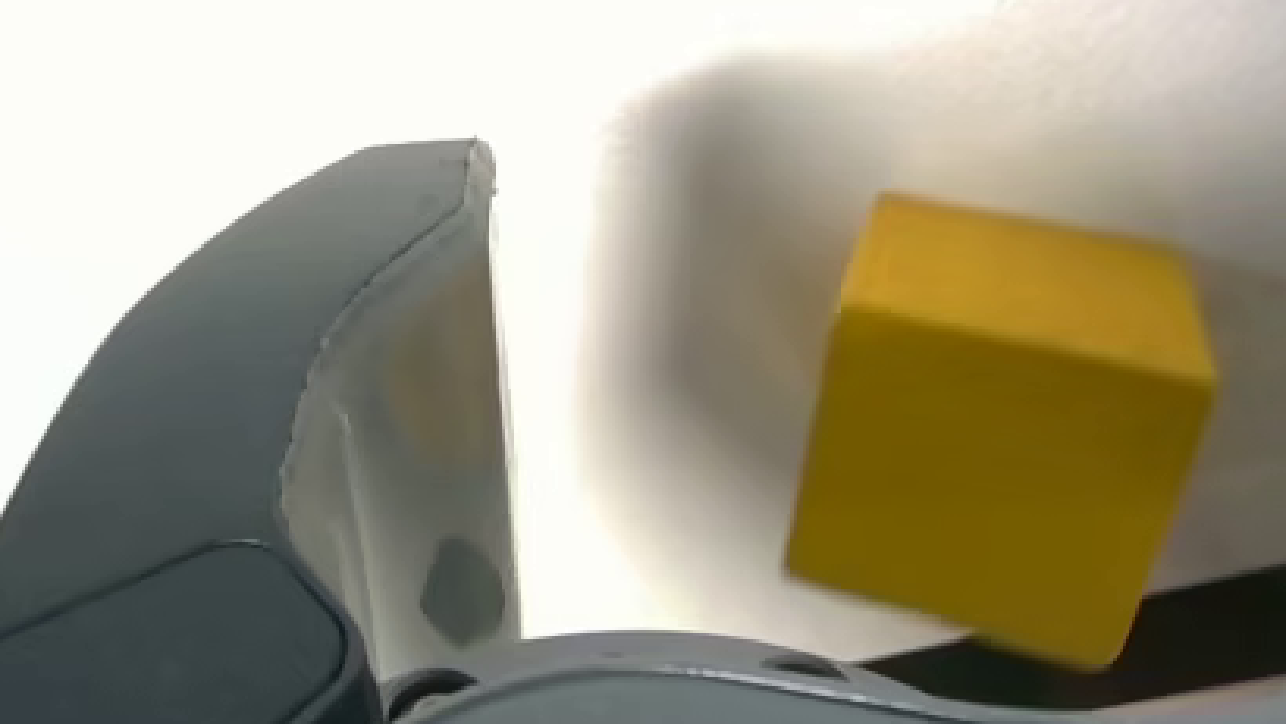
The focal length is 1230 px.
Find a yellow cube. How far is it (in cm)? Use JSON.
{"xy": [1014, 402], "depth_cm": 13.9}
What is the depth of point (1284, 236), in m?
0.155
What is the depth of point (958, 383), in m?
0.141
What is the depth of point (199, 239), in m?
0.225
